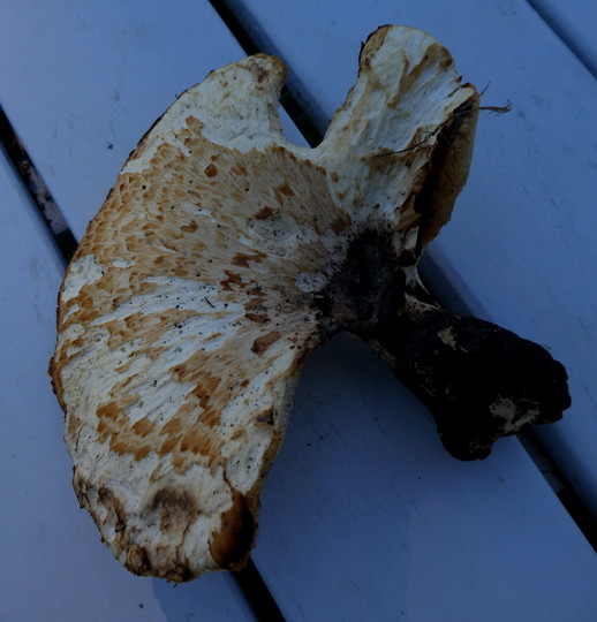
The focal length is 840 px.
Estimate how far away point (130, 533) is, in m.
0.304
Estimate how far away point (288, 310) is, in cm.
34.8
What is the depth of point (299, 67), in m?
0.447
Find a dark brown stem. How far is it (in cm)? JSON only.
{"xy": [471, 374], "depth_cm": 34.4}
